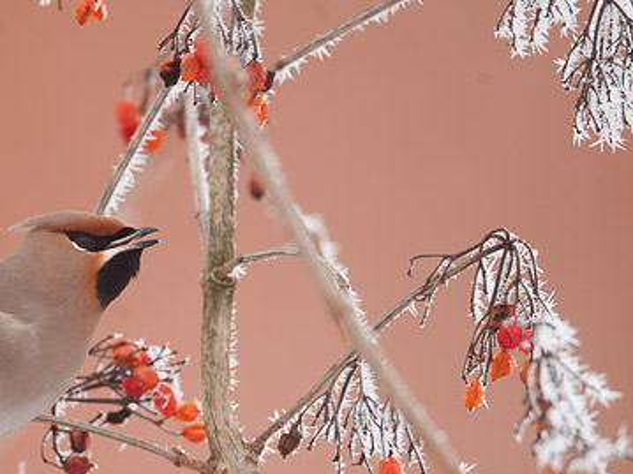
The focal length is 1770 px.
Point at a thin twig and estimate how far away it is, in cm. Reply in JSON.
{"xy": [374, 328], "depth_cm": 69.2}
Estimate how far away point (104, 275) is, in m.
0.81
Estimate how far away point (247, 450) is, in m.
0.74
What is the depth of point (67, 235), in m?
0.80
